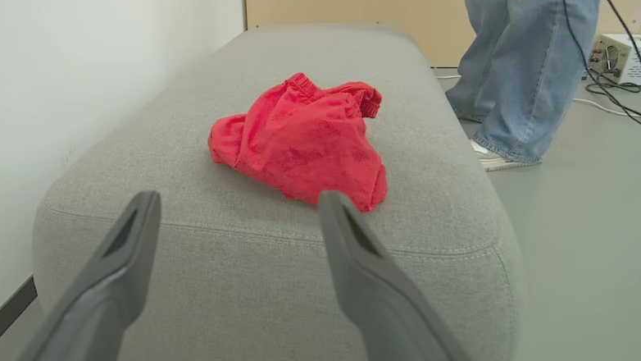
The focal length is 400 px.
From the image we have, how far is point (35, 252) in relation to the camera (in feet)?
1.46

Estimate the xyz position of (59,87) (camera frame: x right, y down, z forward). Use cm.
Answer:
(-54.2, -19.6, 74.6)

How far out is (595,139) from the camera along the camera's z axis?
1499 millimetres

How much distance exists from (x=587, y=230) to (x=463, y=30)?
4.703 feet

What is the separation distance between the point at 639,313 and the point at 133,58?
1.24 m

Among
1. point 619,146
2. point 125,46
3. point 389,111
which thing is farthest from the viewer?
point 619,146

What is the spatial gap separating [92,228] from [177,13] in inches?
39.94

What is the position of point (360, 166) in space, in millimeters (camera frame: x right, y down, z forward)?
(37, -14, 400)

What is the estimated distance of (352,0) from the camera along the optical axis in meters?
1.99

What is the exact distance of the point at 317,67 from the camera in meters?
0.82

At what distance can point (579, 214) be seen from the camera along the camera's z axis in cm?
108.8

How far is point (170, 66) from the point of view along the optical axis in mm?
1209

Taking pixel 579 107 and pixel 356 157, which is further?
pixel 579 107

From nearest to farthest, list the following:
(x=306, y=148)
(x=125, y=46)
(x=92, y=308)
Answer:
(x=92, y=308) → (x=306, y=148) → (x=125, y=46)

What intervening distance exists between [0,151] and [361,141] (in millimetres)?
648

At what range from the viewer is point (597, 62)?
2036 mm

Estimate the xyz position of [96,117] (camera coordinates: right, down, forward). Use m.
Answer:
(-0.531, -0.151, 0.872)

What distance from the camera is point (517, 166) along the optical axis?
1.28m

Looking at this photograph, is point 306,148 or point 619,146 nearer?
point 306,148

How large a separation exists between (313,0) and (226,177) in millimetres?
1637

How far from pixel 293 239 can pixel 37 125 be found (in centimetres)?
63.1

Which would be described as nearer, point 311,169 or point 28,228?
point 311,169

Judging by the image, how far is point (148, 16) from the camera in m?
1.05
